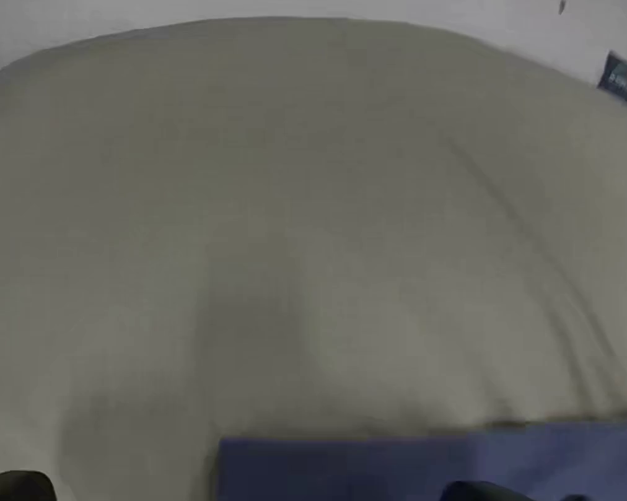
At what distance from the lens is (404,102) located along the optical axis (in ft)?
1.09

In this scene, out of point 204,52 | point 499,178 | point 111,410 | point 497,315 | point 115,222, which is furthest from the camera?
point 204,52

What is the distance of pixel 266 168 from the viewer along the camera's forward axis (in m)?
0.23

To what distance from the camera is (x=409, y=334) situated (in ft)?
0.50

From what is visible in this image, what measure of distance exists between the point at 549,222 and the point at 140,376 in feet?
0.91

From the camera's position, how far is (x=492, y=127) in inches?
12.73

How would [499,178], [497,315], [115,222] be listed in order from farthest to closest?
[499,178] → [115,222] → [497,315]

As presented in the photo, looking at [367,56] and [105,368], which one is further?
[367,56]

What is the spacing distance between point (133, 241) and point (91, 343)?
0.216 feet

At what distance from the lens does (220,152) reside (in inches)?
9.66

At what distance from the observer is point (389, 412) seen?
12.9 cm

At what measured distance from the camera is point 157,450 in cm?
10.9

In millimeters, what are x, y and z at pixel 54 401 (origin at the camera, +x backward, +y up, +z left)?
(-115, -63, 113)

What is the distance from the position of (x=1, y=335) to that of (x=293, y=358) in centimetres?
15.8

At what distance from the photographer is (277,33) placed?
0.54 metres

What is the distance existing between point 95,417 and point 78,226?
12.9 cm

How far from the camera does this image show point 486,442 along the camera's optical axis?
0.12 m

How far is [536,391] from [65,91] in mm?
570

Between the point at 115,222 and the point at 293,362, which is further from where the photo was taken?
the point at 115,222

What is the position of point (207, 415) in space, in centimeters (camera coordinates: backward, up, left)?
(-12.2, -6.4, 4.0)

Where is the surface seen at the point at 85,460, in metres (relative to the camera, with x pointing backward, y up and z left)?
(-0.101, -0.082, 0.089)

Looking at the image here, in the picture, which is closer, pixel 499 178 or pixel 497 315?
pixel 497 315

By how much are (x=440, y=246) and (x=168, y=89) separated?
1.037ft
